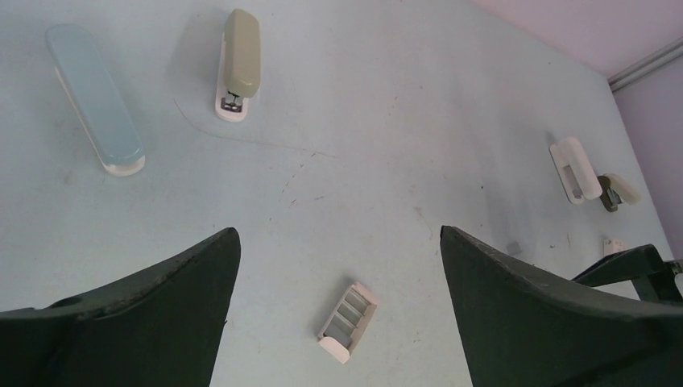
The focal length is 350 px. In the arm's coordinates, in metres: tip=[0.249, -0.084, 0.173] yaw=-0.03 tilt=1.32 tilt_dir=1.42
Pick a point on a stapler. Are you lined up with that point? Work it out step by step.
Stapler: pixel (240, 48)
Going straight down, the gripper lands at: (251, 289)
Offset right in the picture ≈ -0.044 m
Offset up in the picture ≈ 0.193 m
Picture right, in the arm's axes = (cos(yaw), sin(yaw)) = (cos(-0.03), sin(-0.03)) = (1.000, -0.030)
Picture up, in the arm's axes = (-sin(yaw), cos(yaw)) = (0.030, 1.000)
Move = offset right · picture right + offset up · picture up = -0.044 · (1.000, -0.030) + 0.193 · (0.030, 1.000) = (-0.038, 0.194) m
New position = tip + move = (0.249, -0.084) + (-0.038, 0.194) = (0.211, 0.110) m
Length of the move = √((-0.038)² + 0.194²) = 0.198 m
Lined up (within 0.02 m)? 0.198 ≥ 0.02, so no
